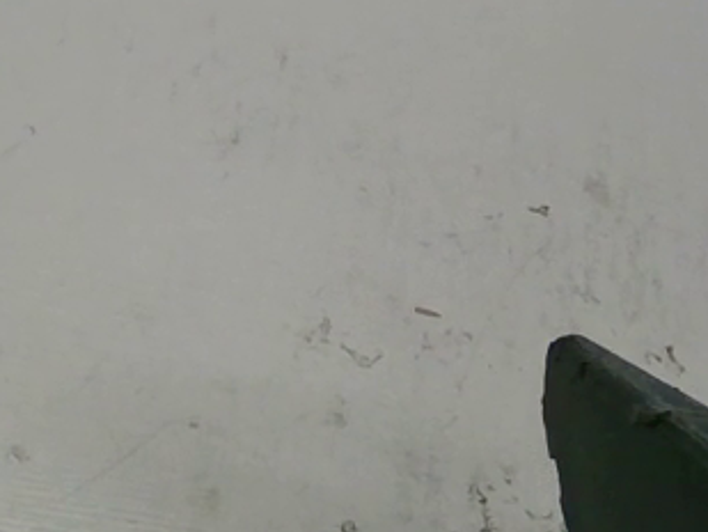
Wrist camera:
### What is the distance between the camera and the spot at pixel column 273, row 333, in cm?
44.1 centimeters

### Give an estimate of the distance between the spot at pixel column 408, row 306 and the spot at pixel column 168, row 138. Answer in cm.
13.9 centimeters

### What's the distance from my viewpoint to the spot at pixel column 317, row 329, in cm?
44.8 centimeters

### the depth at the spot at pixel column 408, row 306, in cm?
46.7 centimeters

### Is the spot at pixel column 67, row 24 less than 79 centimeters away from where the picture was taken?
yes

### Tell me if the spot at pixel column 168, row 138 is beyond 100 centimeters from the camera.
no

